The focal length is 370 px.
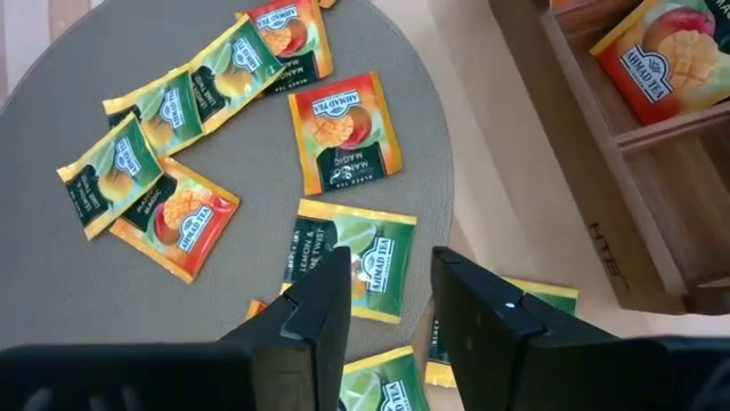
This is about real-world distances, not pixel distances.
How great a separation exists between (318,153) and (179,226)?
0.106m

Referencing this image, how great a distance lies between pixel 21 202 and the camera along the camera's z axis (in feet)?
0.917

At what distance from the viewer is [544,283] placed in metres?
0.208

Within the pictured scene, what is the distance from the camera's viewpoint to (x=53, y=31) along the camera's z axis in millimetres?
314

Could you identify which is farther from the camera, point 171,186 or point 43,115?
point 43,115

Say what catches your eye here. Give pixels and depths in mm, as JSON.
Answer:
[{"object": "green sachet", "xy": [382, 265], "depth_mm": 221}]

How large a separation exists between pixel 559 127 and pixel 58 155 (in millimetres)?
354

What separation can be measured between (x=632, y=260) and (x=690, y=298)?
0.029m

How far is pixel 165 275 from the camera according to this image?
24.6 cm

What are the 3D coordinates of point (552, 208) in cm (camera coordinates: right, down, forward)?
(11.1, 0.2, 21.7)

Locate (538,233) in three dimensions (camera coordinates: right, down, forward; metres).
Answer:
(0.102, 0.017, 0.215)

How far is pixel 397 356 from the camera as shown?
8.26 inches

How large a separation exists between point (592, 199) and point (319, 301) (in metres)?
0.182

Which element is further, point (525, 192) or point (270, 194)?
point (270, 194)

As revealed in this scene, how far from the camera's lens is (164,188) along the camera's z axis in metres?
0.258

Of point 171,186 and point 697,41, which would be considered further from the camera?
point 171,186

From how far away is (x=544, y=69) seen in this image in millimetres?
205

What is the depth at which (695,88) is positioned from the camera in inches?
7.18
